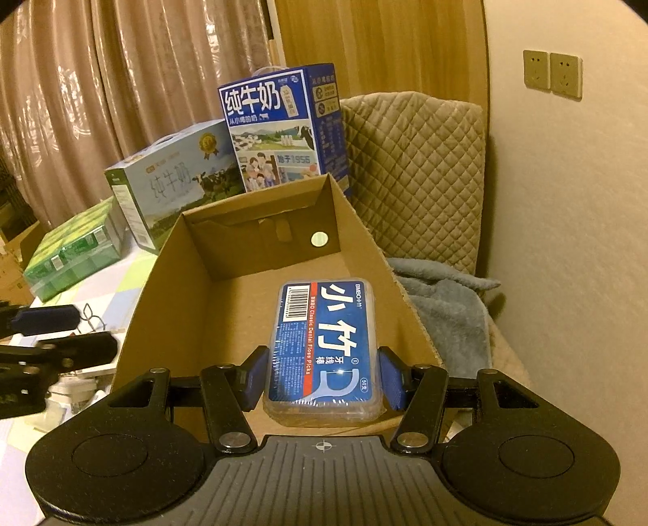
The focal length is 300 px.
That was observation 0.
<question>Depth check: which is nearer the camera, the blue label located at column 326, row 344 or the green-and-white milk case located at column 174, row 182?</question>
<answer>The blue label</answer>
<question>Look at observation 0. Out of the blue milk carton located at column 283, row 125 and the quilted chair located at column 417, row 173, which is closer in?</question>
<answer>The blue milk carton</answer>
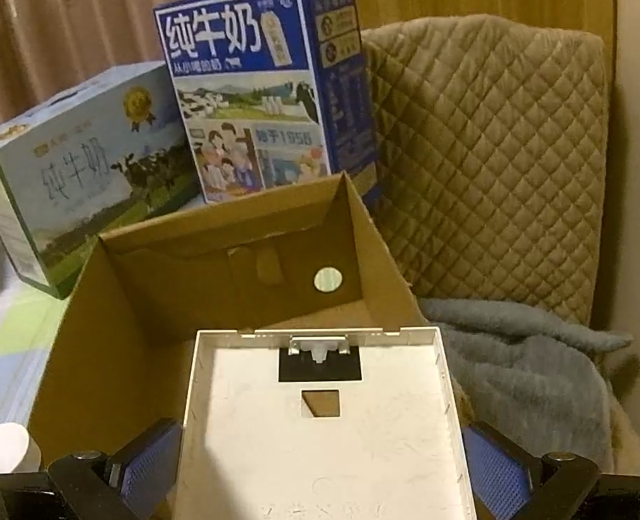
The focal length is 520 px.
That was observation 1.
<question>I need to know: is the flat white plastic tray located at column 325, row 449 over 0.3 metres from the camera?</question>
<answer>No</answer>
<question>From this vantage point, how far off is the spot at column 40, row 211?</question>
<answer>0.530 metres</answer>
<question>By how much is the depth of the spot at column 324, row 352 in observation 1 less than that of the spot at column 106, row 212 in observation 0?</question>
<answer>0.412 metres</answer>
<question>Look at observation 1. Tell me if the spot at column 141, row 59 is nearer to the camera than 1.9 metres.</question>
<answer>Yes</answer>
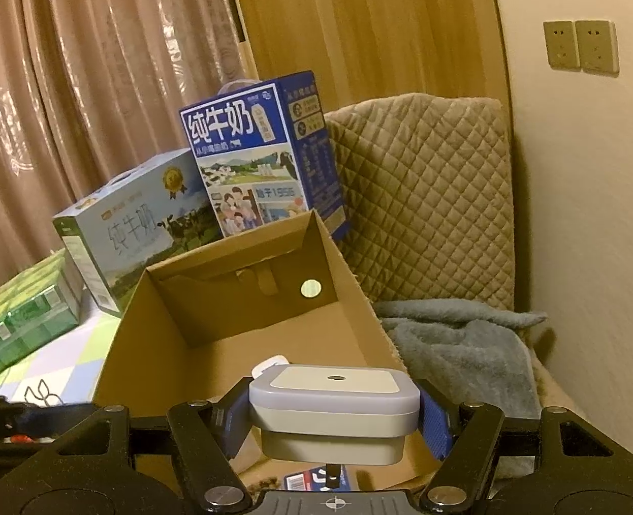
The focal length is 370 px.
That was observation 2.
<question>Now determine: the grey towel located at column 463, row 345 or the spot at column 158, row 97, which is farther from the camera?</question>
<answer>The spot at column 158, row 97</answer>
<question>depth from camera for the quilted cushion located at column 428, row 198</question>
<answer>0.690 metres</answer>
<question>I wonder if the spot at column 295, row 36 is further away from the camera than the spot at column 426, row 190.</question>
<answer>No</answer>
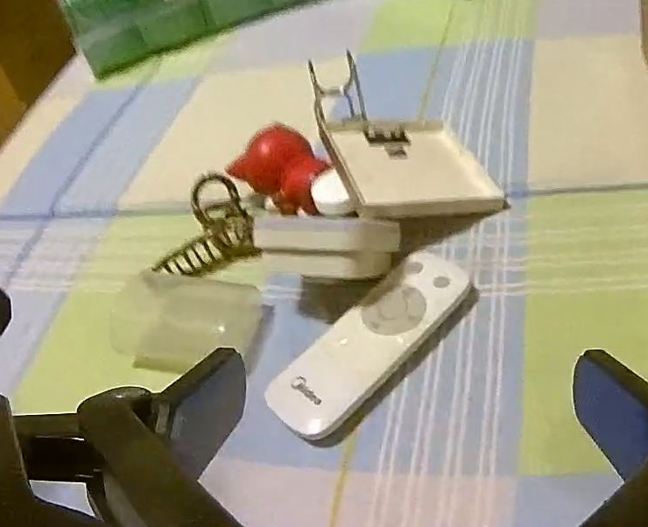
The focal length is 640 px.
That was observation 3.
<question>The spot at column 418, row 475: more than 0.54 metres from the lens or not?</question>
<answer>No</answer>
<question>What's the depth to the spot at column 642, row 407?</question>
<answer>0.093 metres</answer>
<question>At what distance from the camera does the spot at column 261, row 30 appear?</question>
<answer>0.598 metres</answer>
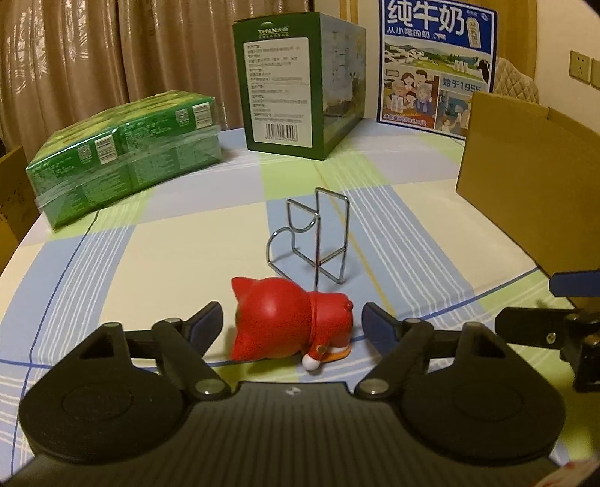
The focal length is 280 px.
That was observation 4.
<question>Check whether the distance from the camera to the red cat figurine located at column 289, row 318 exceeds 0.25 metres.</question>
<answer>No</answer>
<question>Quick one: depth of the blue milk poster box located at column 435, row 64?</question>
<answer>0.387 metres</answer>
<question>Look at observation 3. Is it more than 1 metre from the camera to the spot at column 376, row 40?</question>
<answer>No</answer>
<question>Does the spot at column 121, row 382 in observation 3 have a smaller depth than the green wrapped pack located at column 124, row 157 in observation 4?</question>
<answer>No</answer>
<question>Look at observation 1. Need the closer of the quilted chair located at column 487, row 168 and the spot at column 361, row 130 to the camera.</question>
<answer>The spot at column 361, row 130</answer>
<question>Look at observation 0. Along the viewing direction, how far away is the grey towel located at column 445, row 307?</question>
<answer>0.626 metres</answer>
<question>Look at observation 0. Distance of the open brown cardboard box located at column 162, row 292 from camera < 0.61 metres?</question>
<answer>Yes</answer>
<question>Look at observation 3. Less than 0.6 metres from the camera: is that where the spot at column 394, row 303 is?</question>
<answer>Yes</answer>
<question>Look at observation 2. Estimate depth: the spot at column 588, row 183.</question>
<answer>0.541 metres</answer>
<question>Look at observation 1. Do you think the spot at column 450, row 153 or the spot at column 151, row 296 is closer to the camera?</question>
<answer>The spot at column 151, row 296</answer>
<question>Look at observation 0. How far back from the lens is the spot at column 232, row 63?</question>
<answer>1.088 metres</answer>
